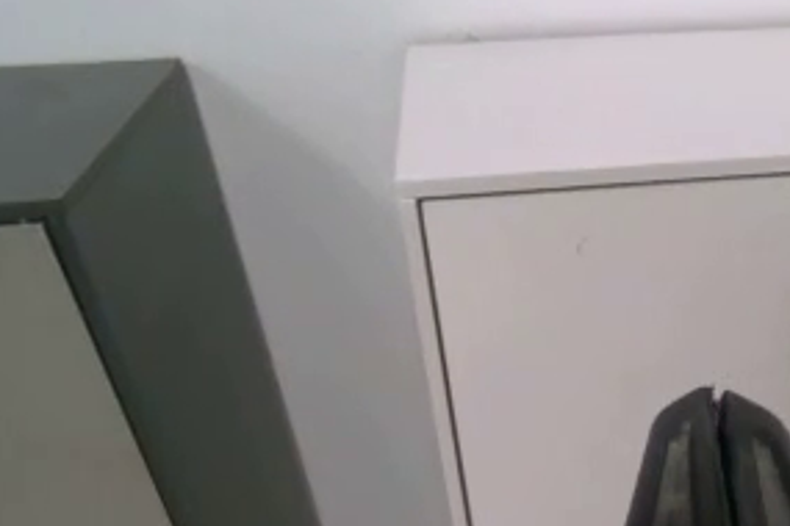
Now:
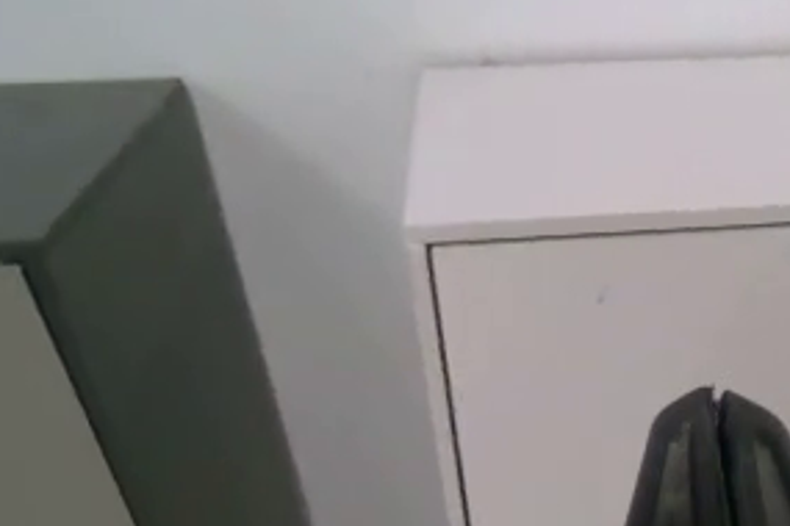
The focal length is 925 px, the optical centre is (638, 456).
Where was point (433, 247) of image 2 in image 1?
[423, 202]
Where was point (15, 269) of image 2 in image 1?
[37, 228]
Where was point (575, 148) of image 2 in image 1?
[553, 113]
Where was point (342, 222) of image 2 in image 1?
[334, 196]
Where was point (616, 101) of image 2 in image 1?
[592, 71]
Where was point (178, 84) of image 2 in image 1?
[177, 64]
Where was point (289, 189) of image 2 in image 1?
[284, 165]
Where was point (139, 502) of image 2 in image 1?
[154, 451]
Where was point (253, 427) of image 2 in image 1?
[254, 394]
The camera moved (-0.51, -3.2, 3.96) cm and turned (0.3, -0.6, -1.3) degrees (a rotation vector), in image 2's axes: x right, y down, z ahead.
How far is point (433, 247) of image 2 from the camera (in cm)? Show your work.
In image 1: (423, 202)
Lens distortion: small
With the camera's turn undone = (423, 202) rotated by (-0.3, 0.6, 1.3) degrees = (439, 203)
Disparity in y = 203 - 247 = -44 px
Pixels from centre = 203 - 456 = -253 px
Depth = (focal length * move down - pixels from centre * move ahead) / disparity = (925 * (-3.2) - (-253) * 3.96) / (-44) = (-2960 - (-1001.88)) / (-44) = -1958.12 / (-44) = 44.5 cm
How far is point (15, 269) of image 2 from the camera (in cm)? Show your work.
In image 1: (37, 228)
Lens distortion: small
With the camera's turn undone = (37, 228) rotated by (-0.3, 0.6, 1.3) degrees = (57, 221)
Disparity in y = 221 - 269 = -48 px
Pixels from centre = 221 - 456 = -235 px
Depth = (focal length * move down - pixels from centre * move ahead) / disparity = (925 * (-3.2) - (-235) * 3.96) / (-48) = (-2960 - (-930.6)) / (-48) = -2029.4 / (-48) = 42.3 cm
